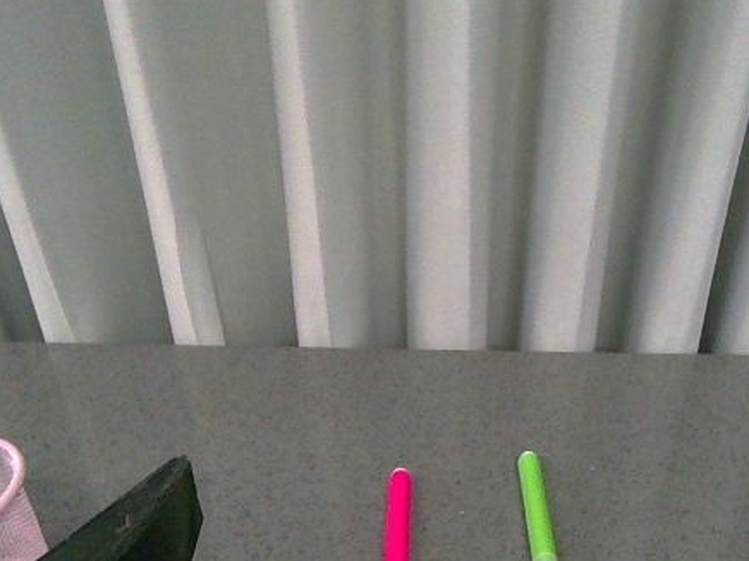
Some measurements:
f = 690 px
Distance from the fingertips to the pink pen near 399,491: 38 cm.
